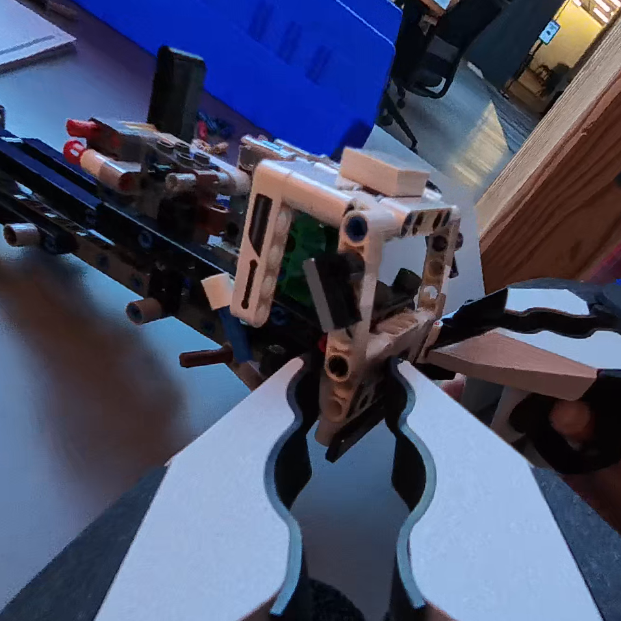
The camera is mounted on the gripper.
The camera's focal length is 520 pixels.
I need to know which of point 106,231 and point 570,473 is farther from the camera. Point 570,473
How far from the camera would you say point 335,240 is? 13.7 centimeters
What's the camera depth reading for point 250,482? 8.8 centimeters
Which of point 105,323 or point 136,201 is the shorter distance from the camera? Point 136,201
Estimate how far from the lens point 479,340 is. 18.9 centimeters
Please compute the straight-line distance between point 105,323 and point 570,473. 21.5 centimeters
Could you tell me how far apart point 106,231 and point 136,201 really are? 1.4 centimeters
